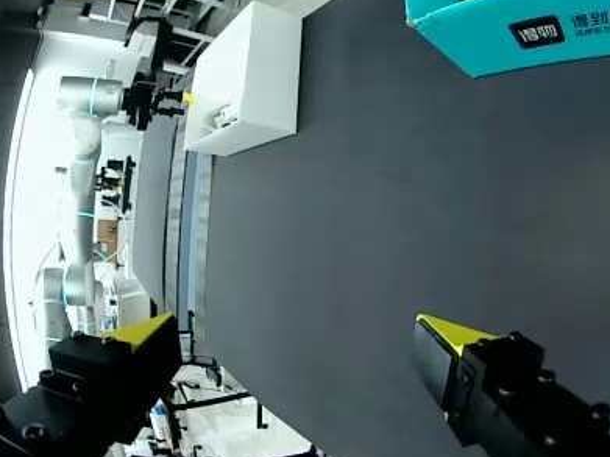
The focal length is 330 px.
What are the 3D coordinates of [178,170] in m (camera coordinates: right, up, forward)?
(-0.594, 0.265, 1.442)

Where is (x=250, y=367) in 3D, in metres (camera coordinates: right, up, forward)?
(-0.145, -0.379, 0.826)

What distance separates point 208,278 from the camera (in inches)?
42.27

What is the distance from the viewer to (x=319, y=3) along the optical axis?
186.9 cm

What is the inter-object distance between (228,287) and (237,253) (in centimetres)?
12.2

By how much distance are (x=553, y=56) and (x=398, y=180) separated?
29.3cm

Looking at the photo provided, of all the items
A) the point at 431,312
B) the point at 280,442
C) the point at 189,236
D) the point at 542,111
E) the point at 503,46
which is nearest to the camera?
the point at 503,46

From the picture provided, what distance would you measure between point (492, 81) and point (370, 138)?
0.228m

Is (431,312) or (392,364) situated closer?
(431,312)

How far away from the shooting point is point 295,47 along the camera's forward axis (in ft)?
2.217

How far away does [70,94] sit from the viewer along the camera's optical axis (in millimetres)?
619

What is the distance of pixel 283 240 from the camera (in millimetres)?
720

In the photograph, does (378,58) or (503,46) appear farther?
(378,58)

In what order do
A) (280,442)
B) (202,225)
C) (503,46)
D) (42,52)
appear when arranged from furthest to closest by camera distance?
1. (42,52)
2. (280,442)
3. (202,225)
4. (503,46)

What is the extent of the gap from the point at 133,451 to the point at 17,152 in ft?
15.571

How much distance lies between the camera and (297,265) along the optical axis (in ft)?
2.221

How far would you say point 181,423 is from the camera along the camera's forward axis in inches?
160.87

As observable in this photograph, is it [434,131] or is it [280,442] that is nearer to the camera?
[434,131]

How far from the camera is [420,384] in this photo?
429 millimetres

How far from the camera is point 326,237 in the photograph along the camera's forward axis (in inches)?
23.98

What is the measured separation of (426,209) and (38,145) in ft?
16.536

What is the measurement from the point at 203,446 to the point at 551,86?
4.657 metres

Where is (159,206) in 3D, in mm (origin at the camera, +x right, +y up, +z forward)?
(-810, 112, 1704)
